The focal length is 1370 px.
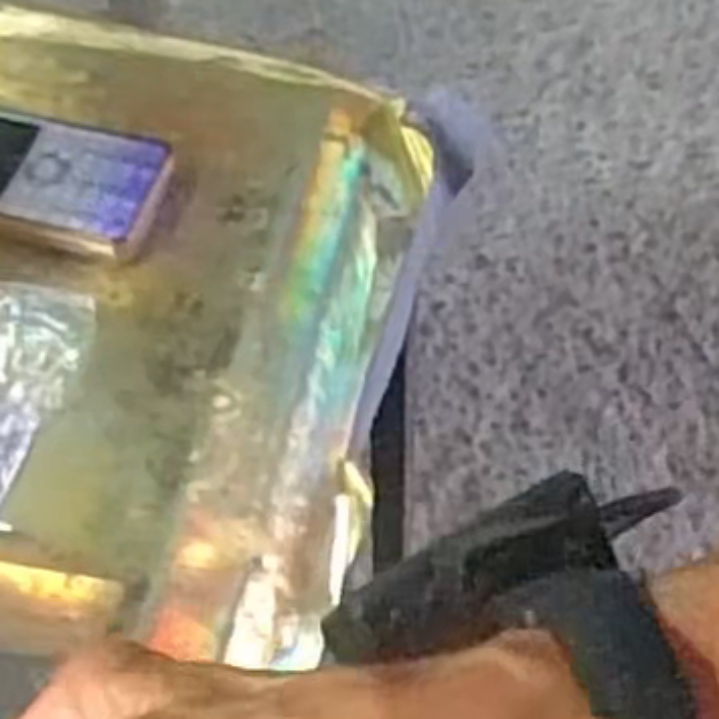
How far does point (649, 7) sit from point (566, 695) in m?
1.35

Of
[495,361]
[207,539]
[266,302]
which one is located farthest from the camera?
[495,361]

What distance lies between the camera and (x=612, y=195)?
132.3cm

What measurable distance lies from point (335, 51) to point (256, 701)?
126.6 centimetres

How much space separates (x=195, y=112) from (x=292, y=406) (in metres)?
0.15

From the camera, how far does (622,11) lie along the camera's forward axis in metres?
1.50

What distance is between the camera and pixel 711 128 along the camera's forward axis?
1.37 m

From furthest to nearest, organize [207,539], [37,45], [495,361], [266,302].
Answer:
1. [495,361]
2. [37,45]
3. [266,302]
4. [207,539]

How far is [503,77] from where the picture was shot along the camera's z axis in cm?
143.2

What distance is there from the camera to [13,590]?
43.8 cm

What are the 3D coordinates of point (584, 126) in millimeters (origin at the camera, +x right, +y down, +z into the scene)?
(224, -230, 1394)

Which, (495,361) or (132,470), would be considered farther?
(495,361)

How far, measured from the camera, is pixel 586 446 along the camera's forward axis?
1.15 meters

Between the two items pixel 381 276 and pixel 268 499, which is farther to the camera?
pixel 381 276

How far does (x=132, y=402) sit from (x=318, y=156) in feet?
0.46

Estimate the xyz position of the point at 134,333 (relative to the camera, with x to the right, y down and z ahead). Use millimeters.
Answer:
(-82, -9, 506)

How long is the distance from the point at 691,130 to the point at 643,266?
187 mm

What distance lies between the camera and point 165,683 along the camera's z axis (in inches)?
10.15

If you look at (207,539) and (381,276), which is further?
(381,276)

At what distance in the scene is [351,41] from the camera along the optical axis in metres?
1.46

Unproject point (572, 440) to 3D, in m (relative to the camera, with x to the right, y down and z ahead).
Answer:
(0.180, 0.069, 1.153)

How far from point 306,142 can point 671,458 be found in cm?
66.0

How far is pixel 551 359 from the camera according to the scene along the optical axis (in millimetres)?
1205
